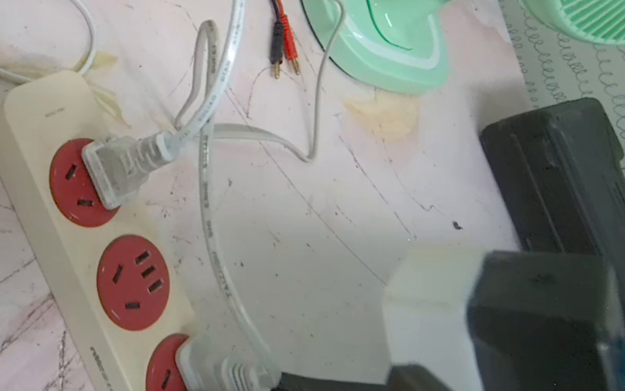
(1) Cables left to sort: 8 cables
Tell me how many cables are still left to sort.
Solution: 8 cables
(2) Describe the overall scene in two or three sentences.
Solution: A cream power strip with red sockets lies on a pale, marble-patterned surface, with clear-bodied plugs and light-coloured cables attached to it. Around it are a mint green object with a rounded base, a pair of red and black connectors with gold tips, and a dark boxy object. A blurry white and black object juts in at the lower right.
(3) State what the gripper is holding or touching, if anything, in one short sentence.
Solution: The gripper doesn't appear to be holding anything.
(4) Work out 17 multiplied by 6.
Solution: 102
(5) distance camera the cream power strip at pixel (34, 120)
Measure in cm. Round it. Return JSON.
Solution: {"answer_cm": 20}
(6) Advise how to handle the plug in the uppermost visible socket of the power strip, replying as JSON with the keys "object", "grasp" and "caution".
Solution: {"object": "clear plug in the uppermost visible socket", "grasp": "grip the plug body firmly and pull straight out of the socket while steadying the strip", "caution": "do not pull on the cable or touch the metal pins, as the strip may be live"}
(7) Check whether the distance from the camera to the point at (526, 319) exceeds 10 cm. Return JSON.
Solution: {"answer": true}
